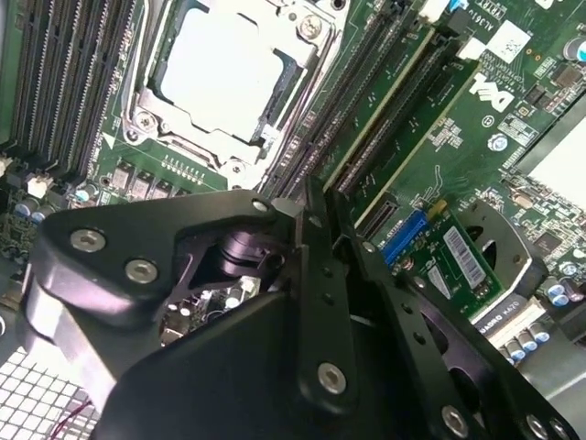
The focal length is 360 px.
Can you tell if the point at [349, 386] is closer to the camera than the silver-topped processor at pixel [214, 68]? Yes
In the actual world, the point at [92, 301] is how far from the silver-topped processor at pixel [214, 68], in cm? Estimated: 11.2 cm.
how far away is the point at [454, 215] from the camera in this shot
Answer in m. Maybe 0.159 m.
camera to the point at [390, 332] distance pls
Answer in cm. Its depth is about 8.7 cm.
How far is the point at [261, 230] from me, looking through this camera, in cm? I'd estimate 11.5 cm.
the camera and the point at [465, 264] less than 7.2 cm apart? No
